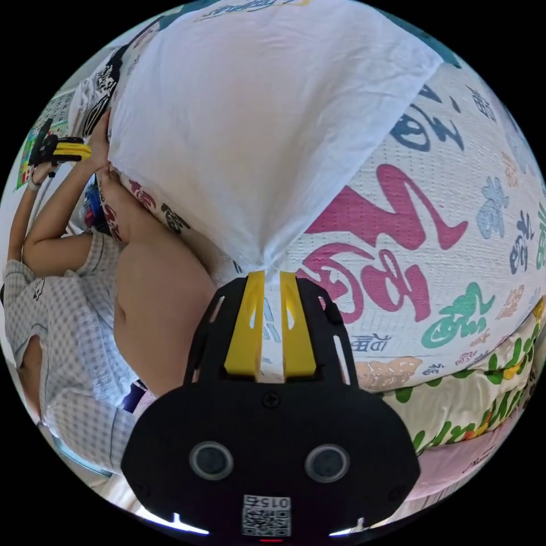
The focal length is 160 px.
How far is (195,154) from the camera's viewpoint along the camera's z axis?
0.540 ft

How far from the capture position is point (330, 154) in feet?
0.40

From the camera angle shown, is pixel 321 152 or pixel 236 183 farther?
pixel 236 183

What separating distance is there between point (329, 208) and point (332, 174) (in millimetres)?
35

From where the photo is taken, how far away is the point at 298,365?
0.06m

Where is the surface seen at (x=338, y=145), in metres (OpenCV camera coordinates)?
(0.063, -0.123, 0.113)

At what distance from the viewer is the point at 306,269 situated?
0.631 ft

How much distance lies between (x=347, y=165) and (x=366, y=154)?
0.075 ft

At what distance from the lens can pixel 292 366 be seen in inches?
2.37

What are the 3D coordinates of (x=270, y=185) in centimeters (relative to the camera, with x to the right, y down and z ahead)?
(-0.1, -9.7, 15.5)

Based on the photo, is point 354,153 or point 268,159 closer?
point 354,153

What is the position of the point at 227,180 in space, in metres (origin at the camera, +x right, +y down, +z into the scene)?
(-0.053, -0.115, 0.168)

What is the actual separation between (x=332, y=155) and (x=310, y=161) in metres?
0.02

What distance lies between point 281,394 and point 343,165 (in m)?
0.18

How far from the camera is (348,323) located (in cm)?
20.6

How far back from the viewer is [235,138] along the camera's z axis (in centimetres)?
14.3

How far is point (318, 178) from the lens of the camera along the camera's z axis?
0.14 meters

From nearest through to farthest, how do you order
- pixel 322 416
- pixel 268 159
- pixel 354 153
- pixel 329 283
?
pixel 322 416 < pixel 354 153 < pixel 268 159 < pixel 329 283

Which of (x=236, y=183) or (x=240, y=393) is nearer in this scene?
(x=240, y=393)

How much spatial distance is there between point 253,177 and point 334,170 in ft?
0.28

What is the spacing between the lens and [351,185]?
13.0 centimetres

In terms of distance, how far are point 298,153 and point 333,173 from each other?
0.132 feet

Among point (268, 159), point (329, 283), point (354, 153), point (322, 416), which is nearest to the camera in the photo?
point (322, 416)
